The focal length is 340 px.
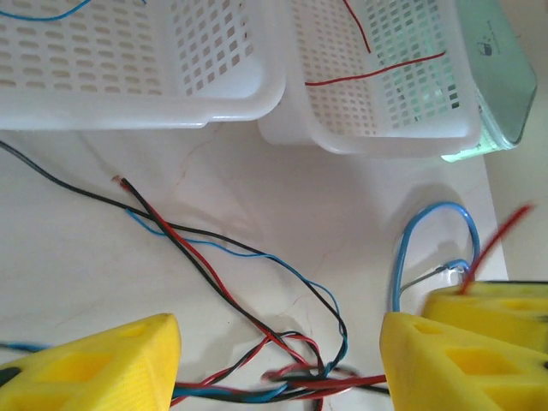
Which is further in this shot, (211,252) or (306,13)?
(306,13)

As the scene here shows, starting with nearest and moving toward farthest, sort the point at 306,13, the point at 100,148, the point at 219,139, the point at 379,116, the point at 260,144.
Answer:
the point at 100,148
the point at 219,139
the point at 260,144
the point at 306,13
the point at 379,116

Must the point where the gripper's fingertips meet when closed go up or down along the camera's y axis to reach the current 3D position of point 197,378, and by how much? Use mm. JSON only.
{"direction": "down", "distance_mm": 99}

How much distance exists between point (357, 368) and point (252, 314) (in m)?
0.142

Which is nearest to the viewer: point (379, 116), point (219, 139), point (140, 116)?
point (140, 116)

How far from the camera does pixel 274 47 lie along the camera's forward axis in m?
0.216

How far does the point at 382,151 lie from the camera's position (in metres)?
0.261

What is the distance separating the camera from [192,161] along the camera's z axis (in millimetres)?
283

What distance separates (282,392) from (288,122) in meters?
0.228

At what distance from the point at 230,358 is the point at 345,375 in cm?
13.3

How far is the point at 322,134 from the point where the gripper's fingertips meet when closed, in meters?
0.160

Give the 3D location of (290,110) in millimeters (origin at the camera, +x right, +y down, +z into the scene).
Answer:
(11, -64, 229)

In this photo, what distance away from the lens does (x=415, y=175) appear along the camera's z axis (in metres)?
0.465

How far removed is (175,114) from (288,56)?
0.094m

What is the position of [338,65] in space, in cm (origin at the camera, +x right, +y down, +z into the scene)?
(7.7, -16.7, 40.1)

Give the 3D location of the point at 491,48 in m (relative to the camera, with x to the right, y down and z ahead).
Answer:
(0.310, -0.224, 0.476)

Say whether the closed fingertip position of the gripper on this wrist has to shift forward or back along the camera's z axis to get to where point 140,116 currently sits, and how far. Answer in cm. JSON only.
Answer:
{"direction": "forward", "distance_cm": 6.7}

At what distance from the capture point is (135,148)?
0.259 metres

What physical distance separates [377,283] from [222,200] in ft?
0.687

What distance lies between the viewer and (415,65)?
15.74 inches

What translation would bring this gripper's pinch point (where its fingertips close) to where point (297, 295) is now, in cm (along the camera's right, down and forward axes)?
(2.0, 5.2, 22.8)

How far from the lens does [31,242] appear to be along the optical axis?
21.3 centimetres

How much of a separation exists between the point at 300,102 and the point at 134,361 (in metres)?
0.188

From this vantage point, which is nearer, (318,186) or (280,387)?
(280,387)

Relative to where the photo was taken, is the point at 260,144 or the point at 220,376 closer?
the point at 220,376

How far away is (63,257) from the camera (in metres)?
0.222

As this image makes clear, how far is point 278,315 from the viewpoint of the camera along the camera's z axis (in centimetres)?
30.6
